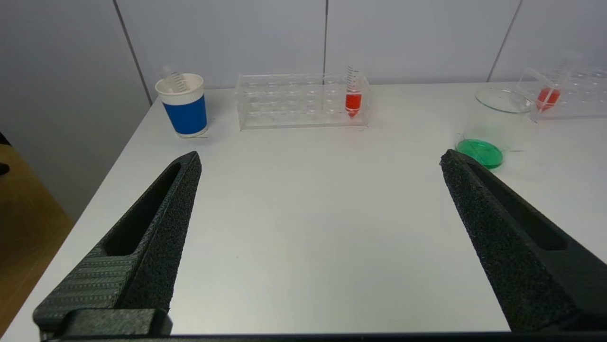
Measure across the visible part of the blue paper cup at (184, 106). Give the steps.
Real size ≈ 6.5 cm
Edge pixels: (166, 111), (204, 101)
Size in the image = sqrt((204 - 166)^2 + (111 - 101)^2) = 39 px
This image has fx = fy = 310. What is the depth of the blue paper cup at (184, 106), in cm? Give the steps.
Depth = focal length * real size / size in the image = 310 * 6.5 / 39 = 51.7 cm
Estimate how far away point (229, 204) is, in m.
0.424
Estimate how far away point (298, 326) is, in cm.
30.1
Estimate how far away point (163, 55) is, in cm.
65.2
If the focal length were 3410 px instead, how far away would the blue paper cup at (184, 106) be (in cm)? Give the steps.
Depth = focal length * real size / size in the image = 3410 * 6.5 / 39 = 568.3 cm
